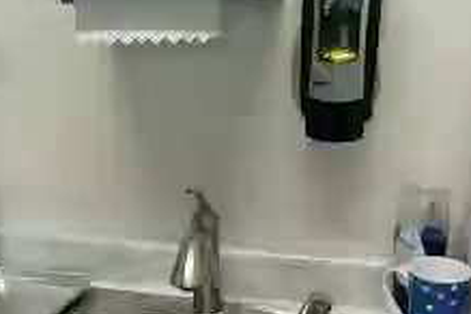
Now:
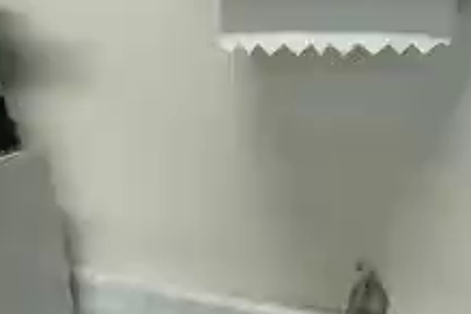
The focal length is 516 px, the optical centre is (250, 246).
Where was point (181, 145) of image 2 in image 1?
[67, 118]
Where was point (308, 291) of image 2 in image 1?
[173, 227]
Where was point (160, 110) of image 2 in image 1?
[48, 92]
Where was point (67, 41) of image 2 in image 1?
out of view
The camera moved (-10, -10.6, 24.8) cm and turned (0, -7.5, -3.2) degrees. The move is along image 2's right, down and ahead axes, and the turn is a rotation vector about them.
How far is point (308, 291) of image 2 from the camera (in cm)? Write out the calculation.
In image 1: (173, 227)
Lens distortion: small
With the camera's turn undone = (173, 227) rotated by (0, 7.5, 3.2) degrees = (242, 225)
Parallax in x = 242 - 308 = -66 px
Pixels from centre = 242 - 250 = -8 px
Depth = (focal length × move right - pixels from centre × move ahead) / parallax = (516 × (-10) - (-8) × 24.8) / (-66) = (-5160 - (-198.4)) / (-66) = -4961.6 / (-66) = 75.2 cm
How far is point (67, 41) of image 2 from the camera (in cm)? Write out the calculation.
In image 1: out of view, so can't triangulate
Depth by eye ≈ 74.9 cm
